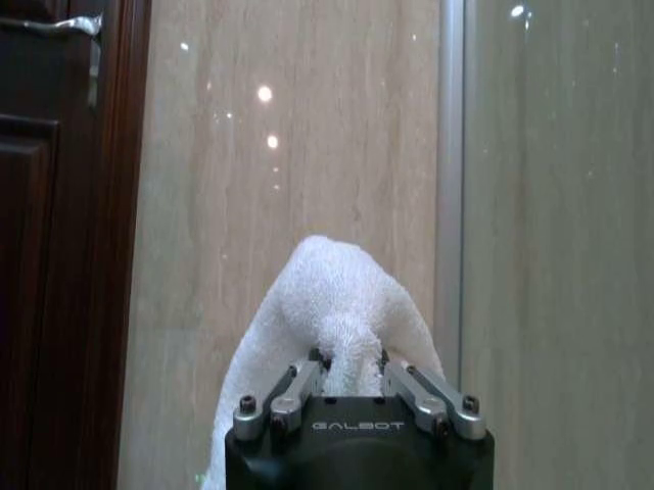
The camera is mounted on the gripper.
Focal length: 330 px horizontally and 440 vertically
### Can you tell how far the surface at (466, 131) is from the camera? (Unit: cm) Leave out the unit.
57.5

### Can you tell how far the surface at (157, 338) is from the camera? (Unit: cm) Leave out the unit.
51.9

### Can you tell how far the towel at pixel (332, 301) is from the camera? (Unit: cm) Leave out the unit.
18.9

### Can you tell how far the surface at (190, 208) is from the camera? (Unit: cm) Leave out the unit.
53.9

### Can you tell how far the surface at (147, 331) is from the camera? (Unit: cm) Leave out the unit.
51.7

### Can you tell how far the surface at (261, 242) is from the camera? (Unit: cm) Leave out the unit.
55.2

